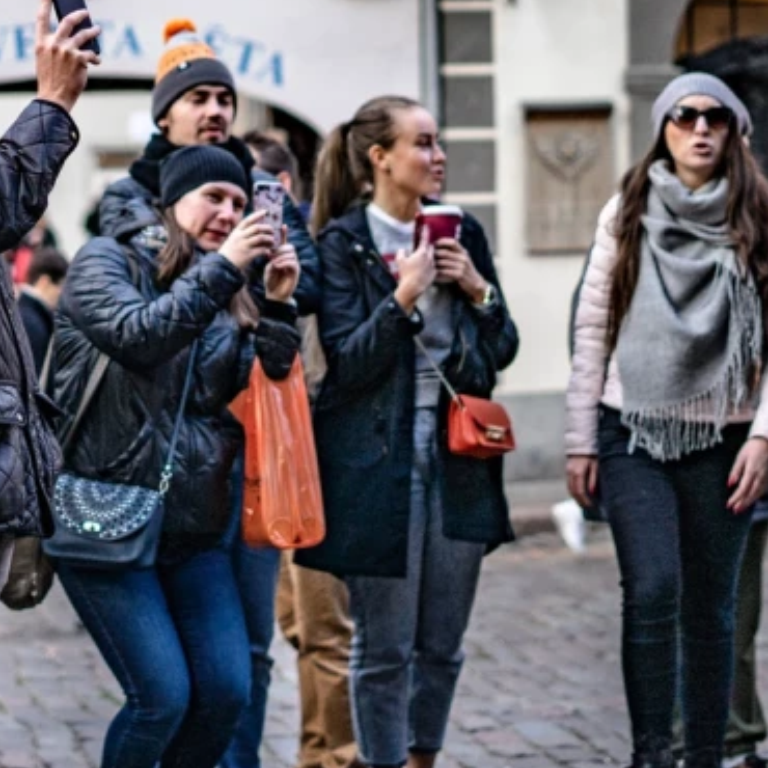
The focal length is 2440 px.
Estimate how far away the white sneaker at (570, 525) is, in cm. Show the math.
Edges: (563, 499), (580, 552)
True size parallel to the image plane ≈ 30.7 cm
Apparent size = sqrt((580 - 563)^2 + (552 - 499)^2) = 56 px
Depth = focal length * true size / apparent size = 2440 * 30.7 / 56 = 1337.6 cm
